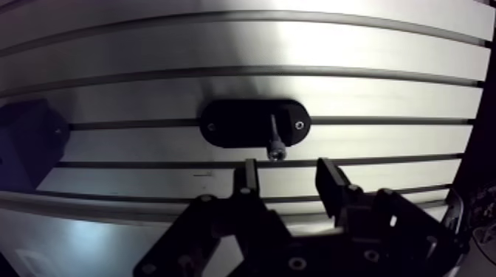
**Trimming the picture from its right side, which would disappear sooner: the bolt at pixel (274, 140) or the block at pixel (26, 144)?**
the bolt

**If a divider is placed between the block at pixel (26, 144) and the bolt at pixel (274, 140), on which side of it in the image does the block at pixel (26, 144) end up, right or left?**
left

